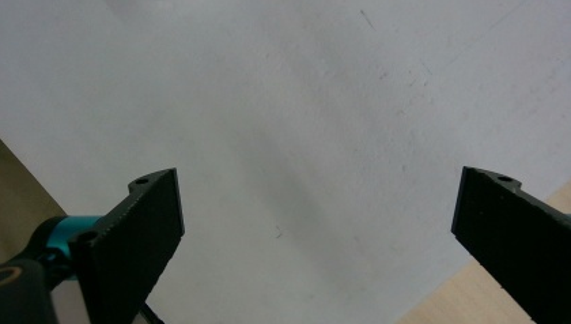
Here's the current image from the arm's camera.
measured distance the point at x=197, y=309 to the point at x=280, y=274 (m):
0.060
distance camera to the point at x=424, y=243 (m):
0.204
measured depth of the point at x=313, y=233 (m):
0.199
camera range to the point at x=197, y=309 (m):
0.197
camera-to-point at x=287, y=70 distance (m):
0.195
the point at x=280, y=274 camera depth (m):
0.199
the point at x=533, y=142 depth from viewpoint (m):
0.206
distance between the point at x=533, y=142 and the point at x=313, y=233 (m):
0.167
